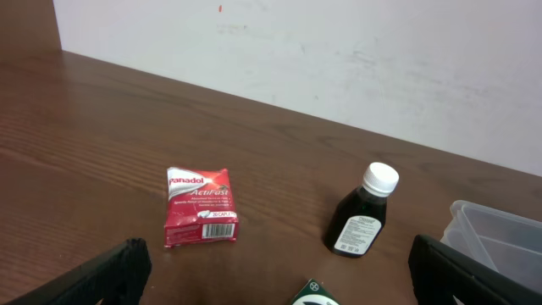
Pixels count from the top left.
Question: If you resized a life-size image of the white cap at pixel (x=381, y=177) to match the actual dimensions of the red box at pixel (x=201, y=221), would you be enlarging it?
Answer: Yes

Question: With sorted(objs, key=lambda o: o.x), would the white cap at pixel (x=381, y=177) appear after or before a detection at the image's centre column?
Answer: After

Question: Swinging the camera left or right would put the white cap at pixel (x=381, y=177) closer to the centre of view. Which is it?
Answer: Right

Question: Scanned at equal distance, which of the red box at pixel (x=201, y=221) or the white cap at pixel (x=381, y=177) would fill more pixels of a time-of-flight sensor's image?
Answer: The red box

